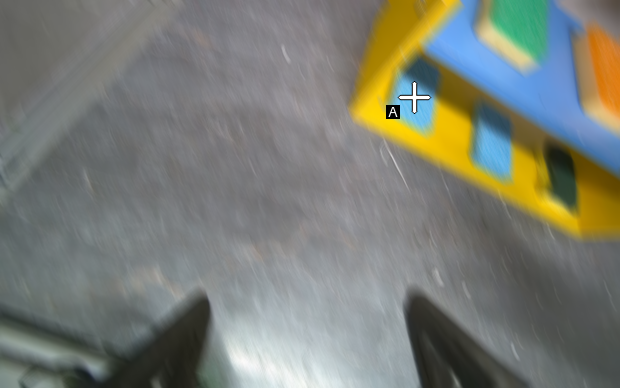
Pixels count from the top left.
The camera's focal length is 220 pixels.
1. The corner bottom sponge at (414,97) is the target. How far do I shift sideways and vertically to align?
Go 17.0 centimeters to the right and 4.9 centimeters up.
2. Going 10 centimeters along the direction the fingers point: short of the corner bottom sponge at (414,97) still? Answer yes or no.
Yes.
